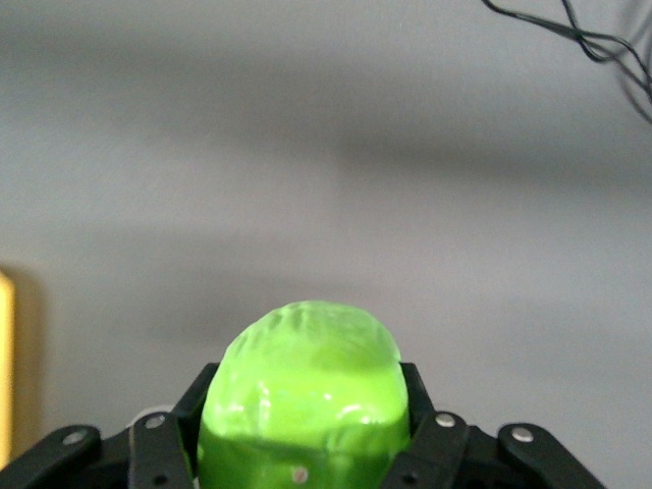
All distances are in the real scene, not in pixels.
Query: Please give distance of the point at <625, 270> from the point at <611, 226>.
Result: My estimate is 47mm.
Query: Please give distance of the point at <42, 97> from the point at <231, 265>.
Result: My estimate is 250mm.
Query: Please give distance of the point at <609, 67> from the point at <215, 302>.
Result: My estimate is 440mm.
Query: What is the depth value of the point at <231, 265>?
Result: Around 403mm.
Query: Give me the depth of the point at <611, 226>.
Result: Estimated at 380mm.
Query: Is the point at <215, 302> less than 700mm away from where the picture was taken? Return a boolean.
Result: True
